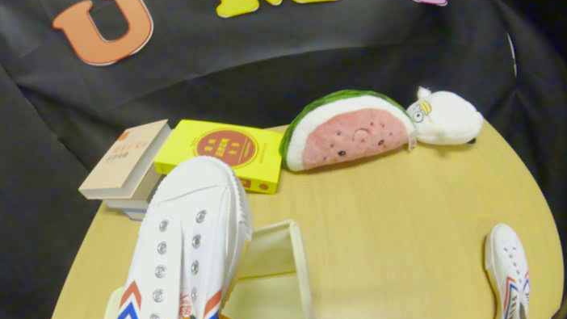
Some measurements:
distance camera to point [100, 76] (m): 0.645
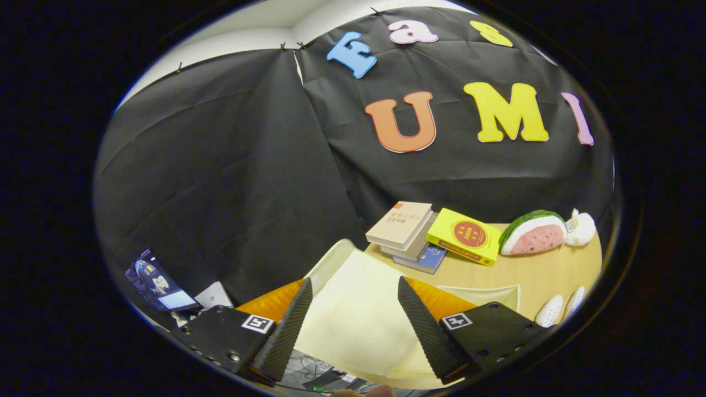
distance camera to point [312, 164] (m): 0.857
